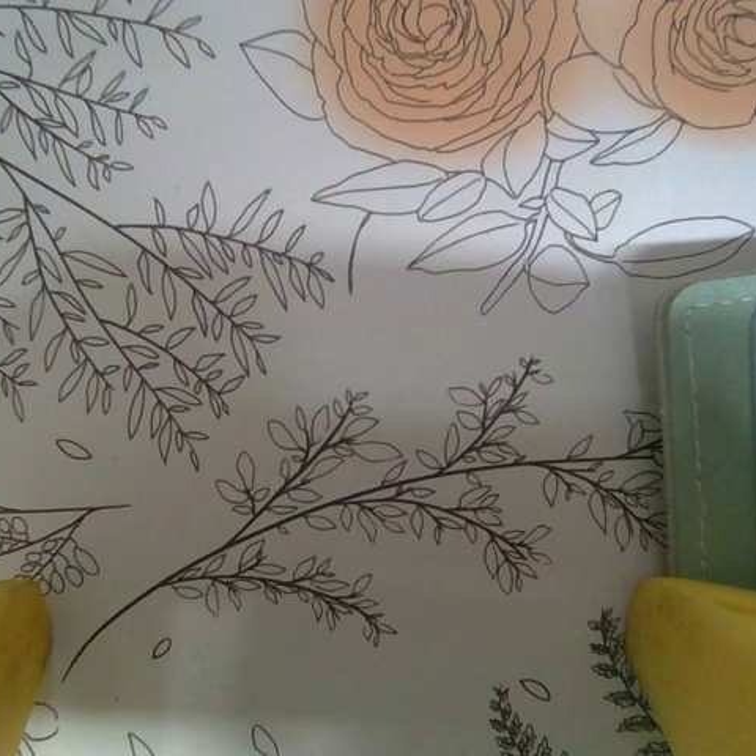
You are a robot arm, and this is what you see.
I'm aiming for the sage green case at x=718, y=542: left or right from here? right
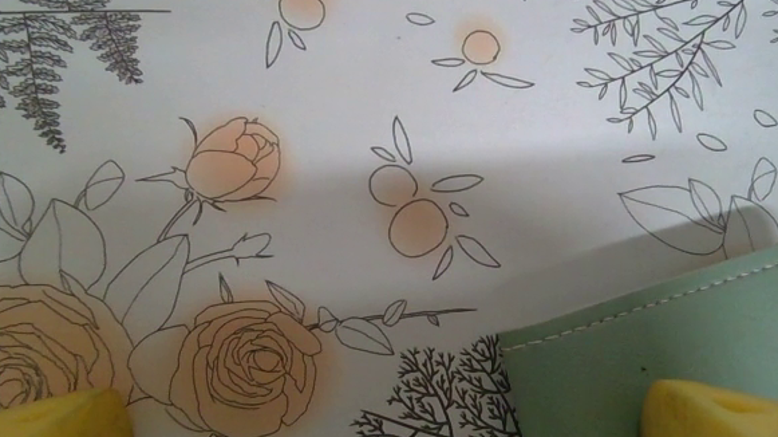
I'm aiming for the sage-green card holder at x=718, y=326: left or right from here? right
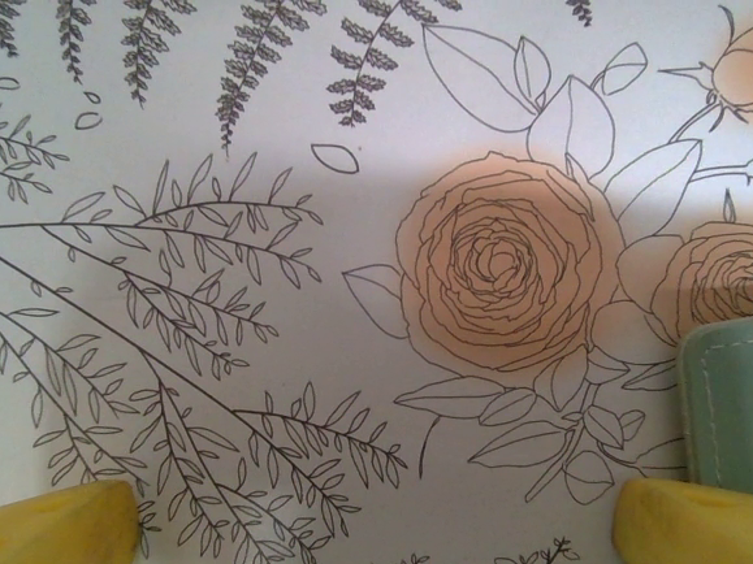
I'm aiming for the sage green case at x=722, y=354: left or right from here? right
